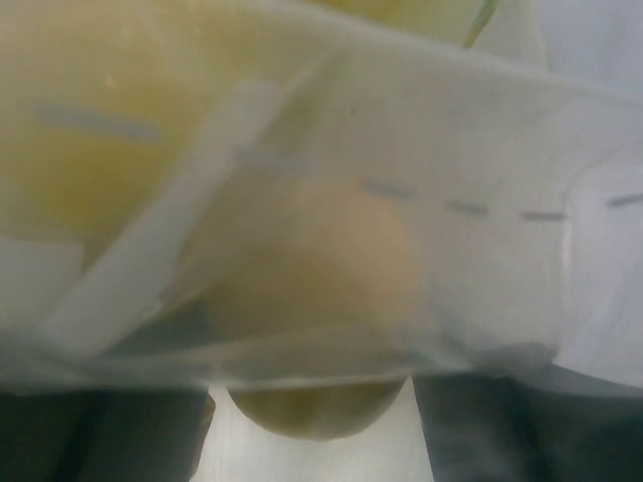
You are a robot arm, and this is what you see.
Q1. For this image, determine the depth of the spot at [603, 25].
A1. The photo places the spot at [603, 25] at a depth of 112 millimeters.

Q2. farther from camera: the spot at [78, 467] or the spot at [407, 467]?
A2. From the camera's viewpoint, the farther of the spot at [78, 467] and the spot at [407, 467] is the spot at [407, 467].

Q3. Depth to the spot at [116, 466], please.
A3. The range from the camera to the spot at [116, 466] is 71 millimeters.

Q4. Given the spot at [489, 428] and the spot at [636, 205], return the one farther from the camera.
A4. Of the spot at [489, 428] and the spot at [636, 205], the one farther from the camera is the spot at [636, 205].

